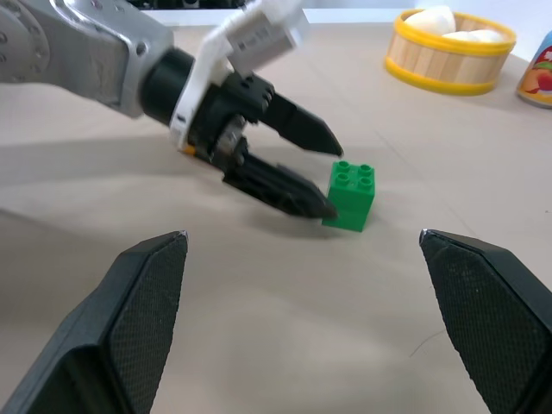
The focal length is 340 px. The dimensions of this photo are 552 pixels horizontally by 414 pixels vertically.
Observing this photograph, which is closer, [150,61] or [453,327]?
[453,327]

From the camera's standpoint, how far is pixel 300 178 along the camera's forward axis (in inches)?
8.90

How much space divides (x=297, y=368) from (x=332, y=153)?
0.166 metres

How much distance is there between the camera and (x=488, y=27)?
1.636 feet

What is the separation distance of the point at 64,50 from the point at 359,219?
0.214 metres

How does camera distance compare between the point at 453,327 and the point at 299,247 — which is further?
the point at 299,247

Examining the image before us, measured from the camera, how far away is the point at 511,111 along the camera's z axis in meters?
0.459

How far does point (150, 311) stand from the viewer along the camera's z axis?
72mm

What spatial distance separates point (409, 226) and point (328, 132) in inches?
3.78

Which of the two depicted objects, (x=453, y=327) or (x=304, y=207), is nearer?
(x=453, y=327)

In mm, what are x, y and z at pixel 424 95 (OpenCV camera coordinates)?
(218, -159, 481)

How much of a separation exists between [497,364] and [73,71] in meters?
0.241

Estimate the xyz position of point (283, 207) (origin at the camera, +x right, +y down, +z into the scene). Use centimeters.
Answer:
(0.8, 0.0, 22.7)

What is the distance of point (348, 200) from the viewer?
0.237 metres

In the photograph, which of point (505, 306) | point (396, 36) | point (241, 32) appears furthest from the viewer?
point (396, 36)

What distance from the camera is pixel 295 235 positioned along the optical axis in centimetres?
24.8

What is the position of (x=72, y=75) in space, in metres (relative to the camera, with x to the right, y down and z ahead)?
(-0.121, -0.080, 0.204)

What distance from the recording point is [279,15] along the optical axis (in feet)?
0.567

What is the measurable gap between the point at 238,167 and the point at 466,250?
0.516 feet

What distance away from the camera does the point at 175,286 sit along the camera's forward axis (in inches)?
3.60

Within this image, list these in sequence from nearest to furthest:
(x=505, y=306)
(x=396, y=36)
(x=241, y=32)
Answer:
(x=505, y=306)
(x=241, y=32)
(x=396, y=36)

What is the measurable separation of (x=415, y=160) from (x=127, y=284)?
0.325m

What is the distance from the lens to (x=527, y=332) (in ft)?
0.203
